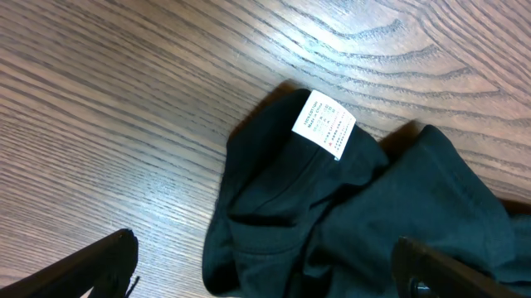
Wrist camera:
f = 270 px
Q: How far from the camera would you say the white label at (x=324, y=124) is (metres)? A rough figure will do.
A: 0.17 metres.
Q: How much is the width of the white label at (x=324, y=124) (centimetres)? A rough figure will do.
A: I'd put it at 4 centimetres.
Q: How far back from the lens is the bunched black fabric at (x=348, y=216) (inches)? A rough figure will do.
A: 8 inches from the camera.
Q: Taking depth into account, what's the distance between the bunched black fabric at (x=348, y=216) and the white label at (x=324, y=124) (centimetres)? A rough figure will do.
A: My estimate is 8 centimetres.
